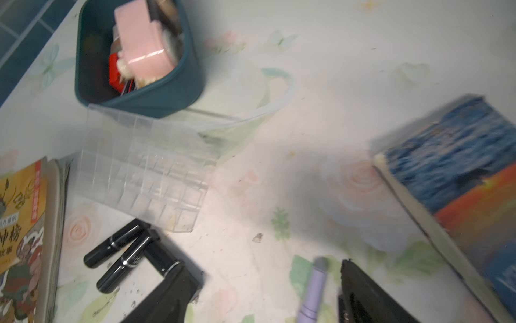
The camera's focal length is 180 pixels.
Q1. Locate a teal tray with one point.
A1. (167, 95)

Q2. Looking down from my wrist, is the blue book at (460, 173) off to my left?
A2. No

